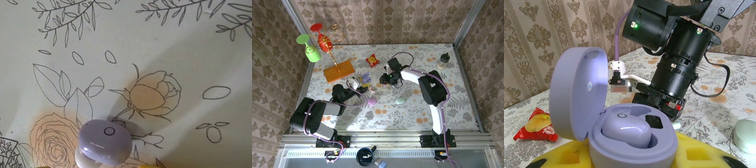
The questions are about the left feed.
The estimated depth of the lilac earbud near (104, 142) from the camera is 3.5 inches.
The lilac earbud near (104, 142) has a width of 0.8 inches.
